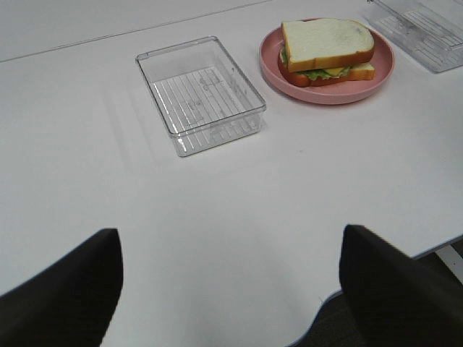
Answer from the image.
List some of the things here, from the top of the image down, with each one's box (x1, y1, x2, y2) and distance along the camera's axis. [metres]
sandwich: [278, 18, 375, 87]; 0.528 m
pink plate: [260, 27, 395, 105]; 0.563 m

